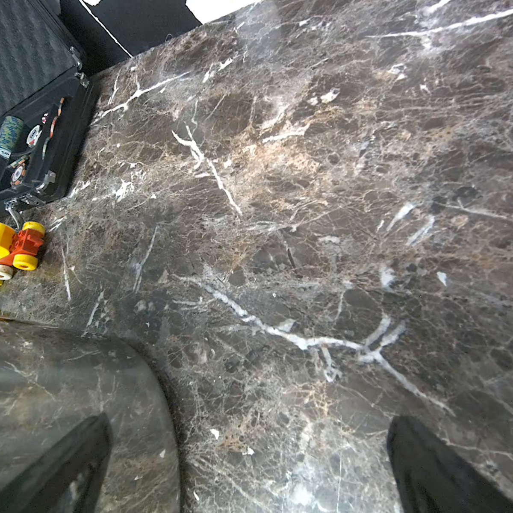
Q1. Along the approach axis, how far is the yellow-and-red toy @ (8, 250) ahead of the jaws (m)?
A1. ~0.292 m

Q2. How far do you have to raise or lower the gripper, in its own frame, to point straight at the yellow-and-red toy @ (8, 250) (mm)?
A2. 72 mm down

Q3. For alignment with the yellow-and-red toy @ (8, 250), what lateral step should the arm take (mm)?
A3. 326 mm to the left

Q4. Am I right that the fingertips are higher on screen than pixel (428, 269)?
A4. no

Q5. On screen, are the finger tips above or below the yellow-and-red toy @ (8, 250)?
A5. below

